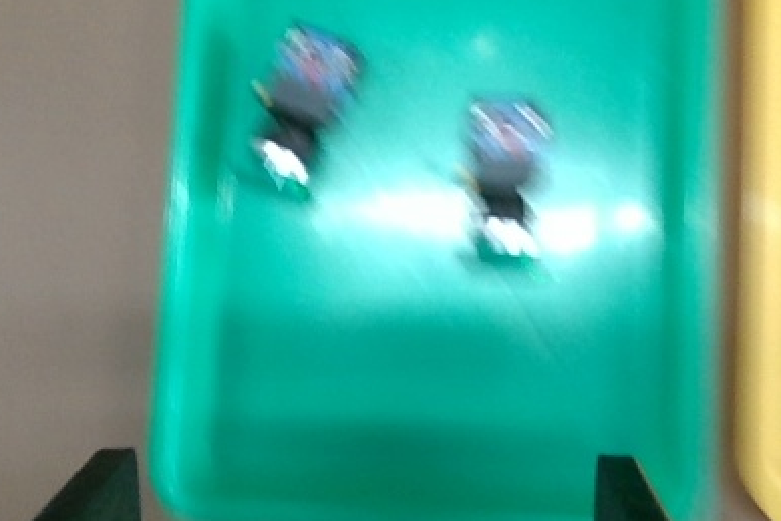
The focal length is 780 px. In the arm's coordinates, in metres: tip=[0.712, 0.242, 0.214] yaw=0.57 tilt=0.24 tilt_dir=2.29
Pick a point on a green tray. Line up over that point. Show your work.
Green tray: at (369, 383)
Spot straight below the gripper: (417, 369)
Error right in the picture ≈ -0.024 m
Error up in the picture ≈ -0.006 m
Picture right, in the arm's axes = (cos(yaw), sin(yaw)) = (cos(0.57), sin(0.57)) = (0.842, 0.540)
Picture up, in the arm's axes = (-sin(yaw), cos(yaw)) = (-0.540, 0.842)
Move = error right · picture right + error up · picture up = -0.024 · (0.842, 0.540) + (-0.006) · (-0.540, 0.842) = (-0.017, -0.018) m
Target = tip + move = (0.712, 0.242) + (-0.017, -0.018) = (0.695, 0.224) m
Distance to move = √((-0.017)² + (-0.018)²) = 0.025 m
Already lined up (within 0.02 m)? 0.025 ≥ 0.02, so no
